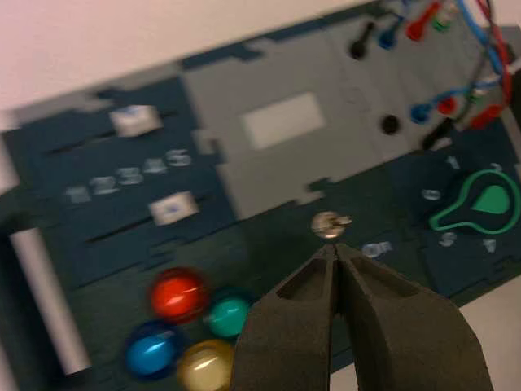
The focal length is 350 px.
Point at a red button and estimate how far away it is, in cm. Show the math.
Location: (177, 292)
Endpoints: (158, 275), (197, 314)
Span in the image = √((197 − 158)² + (314 − 275)²) = 55 px
Physical span ≈ 3.1 cm
Depth = focal length × physical span ÷ span in the image = 350 × 3.1 ÷ 55 = 19.7 cm
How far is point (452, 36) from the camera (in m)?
0.249
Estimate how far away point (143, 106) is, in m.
0.207
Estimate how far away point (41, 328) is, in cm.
19.0
